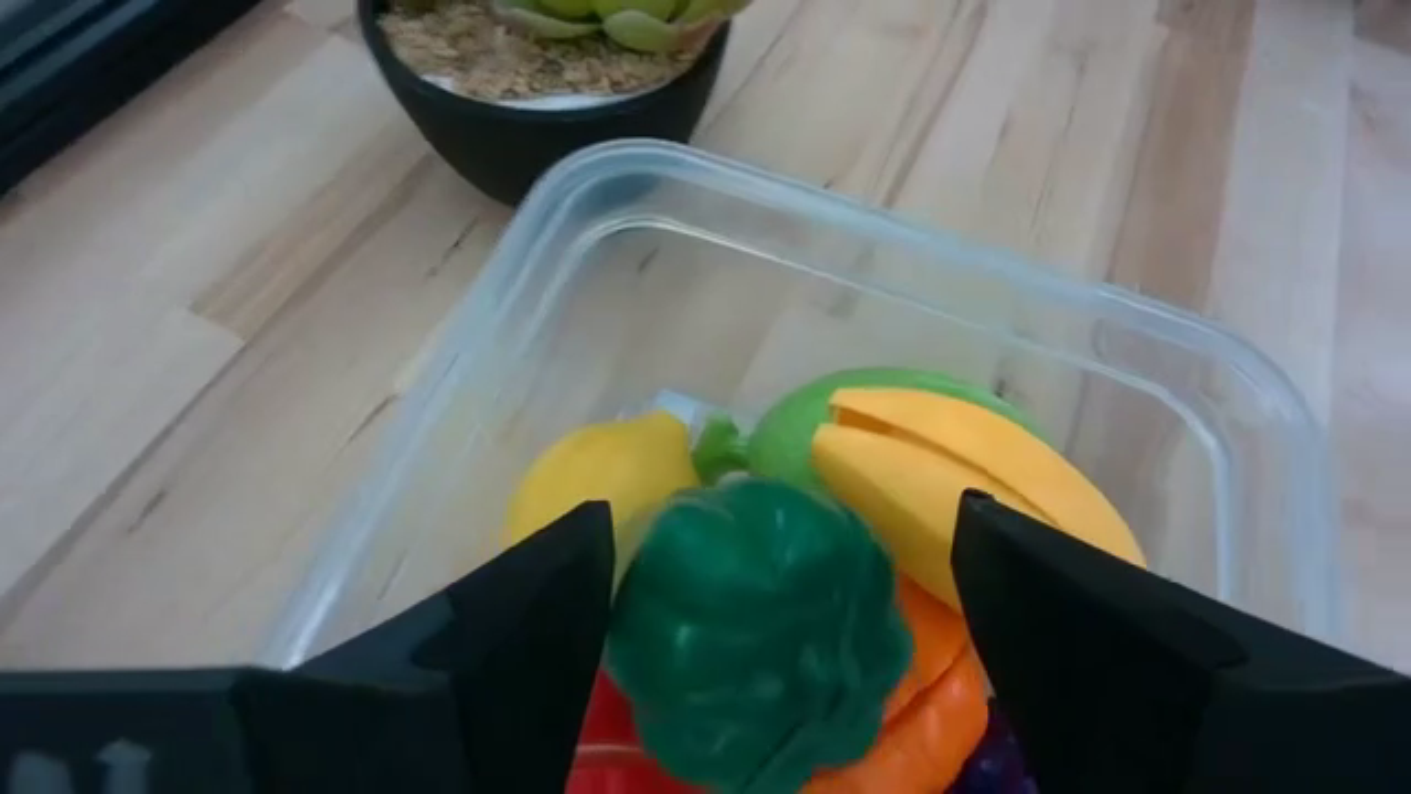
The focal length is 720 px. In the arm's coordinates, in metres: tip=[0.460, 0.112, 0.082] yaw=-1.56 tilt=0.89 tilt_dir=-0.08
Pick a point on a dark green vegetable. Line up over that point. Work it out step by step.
Dark green vegetable: pixel (759, 607)
Spot straight below the gripper: (778, 528)
Gap right in the image ≈ -0.004 m
Gap up in the image ≈ -0.013 m
Image right, in the arm's axes = (cos(yaw), sin(yaw)) = (cos(-1.56), sin(-1.56)) = (0.011, -1.000)
Image up, in the arm's axes = (-sin(yaw), cos(yaw)) = (1.000, 0.011)
Move = gap right · image right + gap up · image up = -0.004 · (0.011, -1.000) + (-0.013) · (1.000, 0.011) = (-0.013, 0.004) m
Goal = tip + move = (0.460, 0.112) + (-0.013, 0.004) = (0.447, 0.116) m
Distance to move = √((-0.013)² + 0.004²) = 0.014 m
Lined up before moving (within 0.02 m)? 0.014 < 0.02, so yes
